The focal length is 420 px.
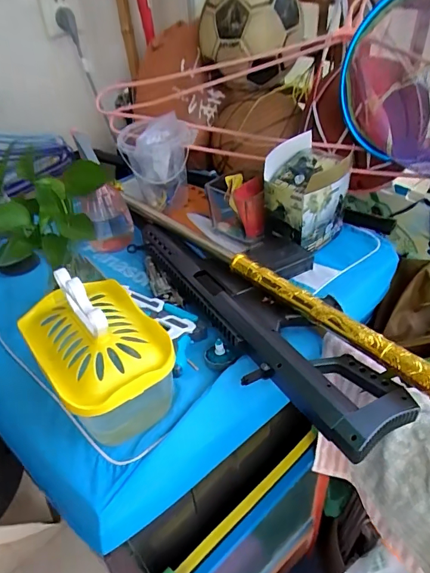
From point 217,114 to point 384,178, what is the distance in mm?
390

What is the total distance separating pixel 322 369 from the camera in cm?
47.6

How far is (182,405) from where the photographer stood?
489mm

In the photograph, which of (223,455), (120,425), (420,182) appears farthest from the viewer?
(420,182)

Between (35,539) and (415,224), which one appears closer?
(415,224)

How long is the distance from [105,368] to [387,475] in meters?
0.361

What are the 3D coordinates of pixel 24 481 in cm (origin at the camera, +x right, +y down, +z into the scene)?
(-55.6, 57.0, 120.3)

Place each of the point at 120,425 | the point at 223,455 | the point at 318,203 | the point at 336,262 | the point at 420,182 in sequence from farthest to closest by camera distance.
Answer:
the point at 420,182
the point at 336,262
the point at 318,203
the point at 223,455
the point at 120,425

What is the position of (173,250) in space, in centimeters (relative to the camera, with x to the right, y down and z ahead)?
(-6.6, -5.5, 67.9)

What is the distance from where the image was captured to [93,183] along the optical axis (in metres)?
0.496

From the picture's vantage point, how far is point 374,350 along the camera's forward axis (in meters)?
0.441

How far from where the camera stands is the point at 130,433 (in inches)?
18.51

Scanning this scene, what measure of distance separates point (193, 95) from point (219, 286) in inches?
20.06

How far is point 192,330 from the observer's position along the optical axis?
0.566m

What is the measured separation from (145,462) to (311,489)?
0.549 meters

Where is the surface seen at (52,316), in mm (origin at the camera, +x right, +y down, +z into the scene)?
(-182, 35, 475)

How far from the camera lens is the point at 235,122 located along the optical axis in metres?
0.924

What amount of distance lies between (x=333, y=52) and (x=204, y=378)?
0.641m

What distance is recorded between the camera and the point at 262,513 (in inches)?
24.07

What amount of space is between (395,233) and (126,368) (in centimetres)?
73.8

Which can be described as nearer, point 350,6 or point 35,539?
point 350,6

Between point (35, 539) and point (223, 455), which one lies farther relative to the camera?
point (35, 539)

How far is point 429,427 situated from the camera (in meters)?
0.436
